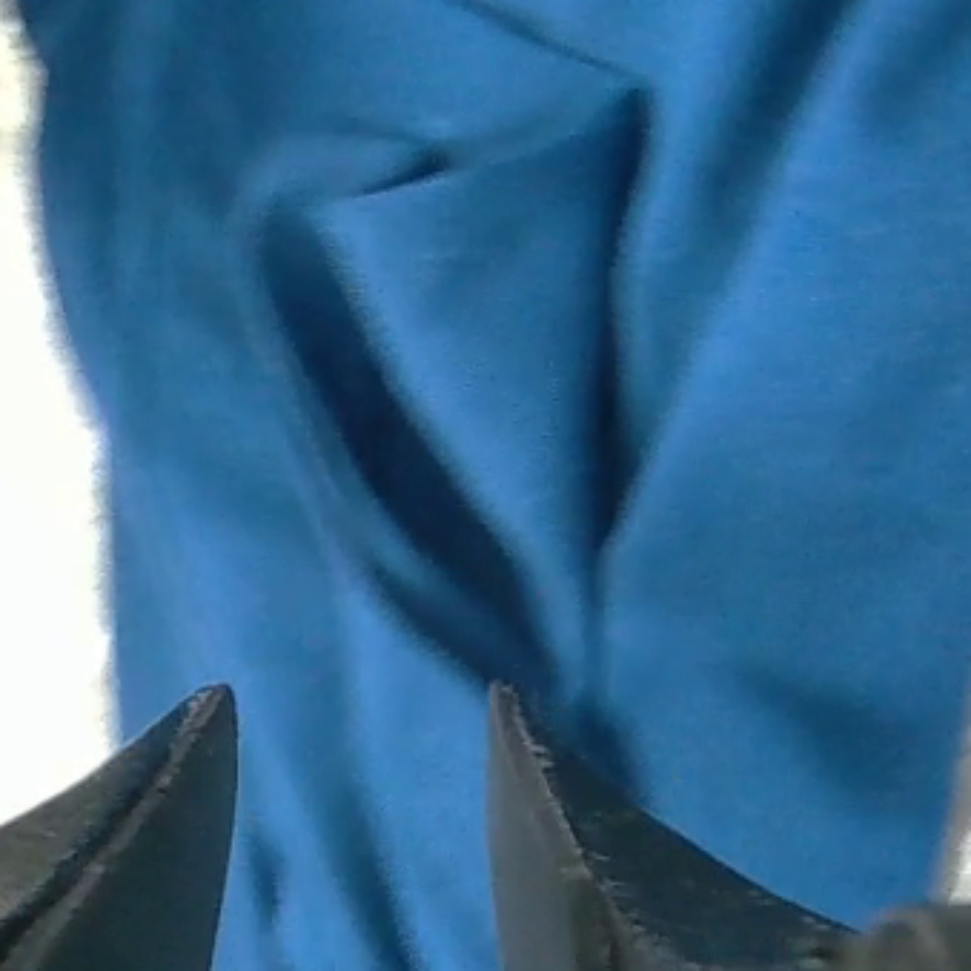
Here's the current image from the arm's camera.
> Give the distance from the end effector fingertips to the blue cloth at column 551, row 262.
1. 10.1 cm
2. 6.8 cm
2
